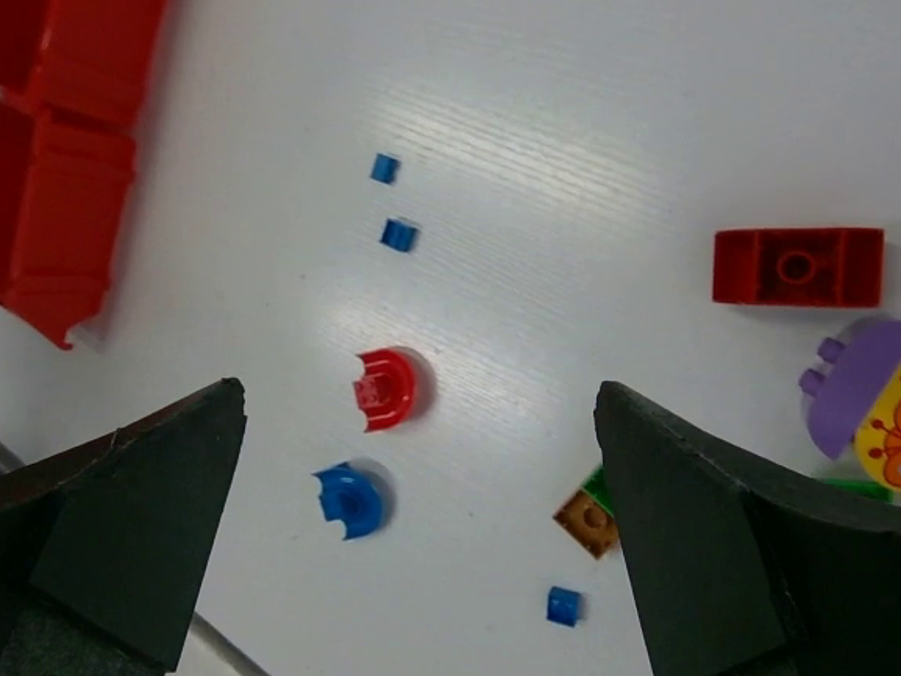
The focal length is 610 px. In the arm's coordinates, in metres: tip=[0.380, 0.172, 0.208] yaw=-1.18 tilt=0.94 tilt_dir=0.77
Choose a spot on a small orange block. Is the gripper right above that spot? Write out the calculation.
Small orange block: pixel (587, 519)
Where the gripper would land: (599, 343)
Gap right in the picture ≈ -0.004 m
Gap up in the picture ≈ -0.094 m
Picture right, in the arm's axes = (cos(yaw), sin(yaw)) = (cos(-1.18), sin(-1.18)) = (0.381, -0.925)
Picture up, in the arm's axes = (-sin(yaw), cos(yaw)) = (0.925, 0.381)
Move = gap right · picture right + gap up · picture up = -0.004 · (0.381, -0.925) + (-0.094) · (0.925, 0.381) = (-0.088, -0.032) m
New position = tip + move = (0.380, 0.172) + (-0.088, -0.032) = (0.292, 0.140) m
Distance to move = √((-0.088)² + (-0.032)²) = 0.094 m
Lined up (within 0.02 m)? 0.094 ≥ 0.02, so no
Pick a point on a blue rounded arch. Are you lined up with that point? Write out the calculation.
Blue rounded arch: pixel (349, 500)
Where the gripper would land: (599, 343)
Gap right in the picture ≈ -0.152 m
Gap up in the picture ≈ -0.102 m
Picture right, in the arm's axes = (cos(yaw), sin(yaw)) = (cos(-1.18), sin(-1.18)) = (0.381, -0.925)
Picture up, in the arm's axes = (-sin(yaw), cos(yaw)) = (0.925, 0.381)
Move = gap right · picture right + gap up · picture up = -0.152 · (0.381, -0.925) + (-0.102) · (0.925, 0.381) = (-0.152, 0.102) m
New position = tip + move = (0.380, 0.172) + (-0.152, 0.102) = (0.228, 0.274) m
Distance to move = √((-0.152)² + 0.102²) = 0.183 m
Lined up (within 0.02 m)? 0.183 ≥ 0.02, so no
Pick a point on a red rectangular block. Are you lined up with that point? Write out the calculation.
Red rectangular block: pixel (795, 266)
Where the gripper would land: (599, 343)
Gap right in the picture ≈ 0.089 m
Gap up in the picture ≈ 0.037 m
Picture right, in the arm's axes = (cos(yaw), sin(yaw)) = (cos(-1.18), sin(-1.18)) = (0.381, -0.925)
Picture up, in the arm's axes = (-sin(yaw), cos(yaw)) = (0.925, 0.381)
Move = gap right · picture right + gap up · picture up = 0.089 · (0.381, -0.925) + 0.037 · (0.925, 0.381) = (0.068, -0.068) m
New position = tip + move = (0.380, 0.172) + (0.068, -0.068) = (0.448, 0.104) m
Distance to move = √(0.068² + (-0.068)²) = 0.096 m
Lined up (within 0.02 m)? 0.096 ≥ 0.02, so no
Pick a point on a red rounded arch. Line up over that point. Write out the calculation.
Red rounded arch: pixel (389, 387)
Where the gripper would land: (599, 343)
Gap right in the picture ≈ -0.120 m
Gap up in the picture ≈ -0.029 m
Picture right, in the arm's axes = (cos(yaw), sin(yaw)) = (cos(-1.18), sin(-1.18)) = (0.381, -0.925)
Picture up, in the arm's axes = (-sin(yaw), cos(yaw)) = (0.925, 0.381)
Move = gap right · picture right + gap up · picture up = -0.120 · (0.381, -0.925) + (-0.029) · (0.925, 0.381) = (-0.073, 0.100) m
New position = tip + move = (0.380, 0.172) + (-0.073, 0.100) = (0.307, 0.272) m
Distance to move = √((-0.073)² + 0.100²) = 0.124 m
Lined up before moving (within 0.02 m)? 0.124 ≥ 0.02, so no
